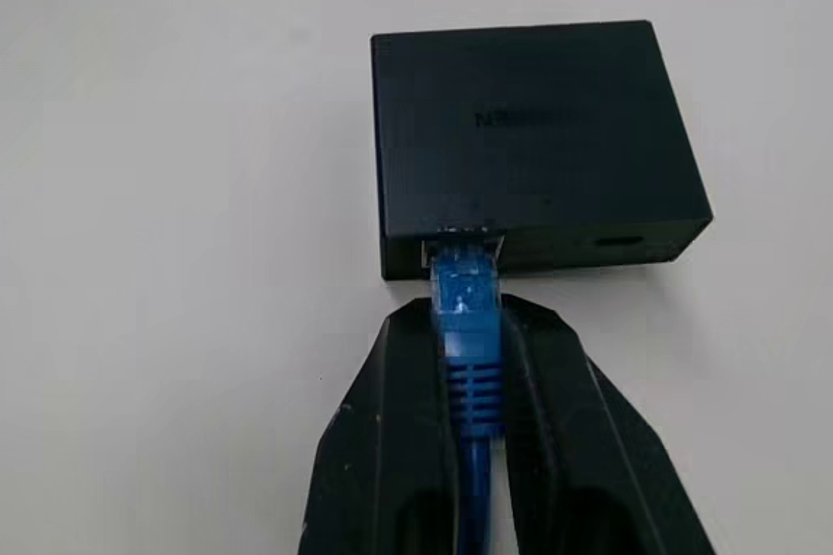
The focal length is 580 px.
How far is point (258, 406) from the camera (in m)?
0.10
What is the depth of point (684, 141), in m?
0.09
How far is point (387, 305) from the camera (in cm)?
10.7
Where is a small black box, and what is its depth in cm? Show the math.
Location: (535, 141)
Edges: (377, 157), (687, 141)
Apparent span = sqrt((687 - 377)^2 + (157 - 141)^2) = 310 px
True span: about 5.1 cm
Distance = focal length * true span / apparent span = 580 * 5.1 / 310 = 9.5 cm
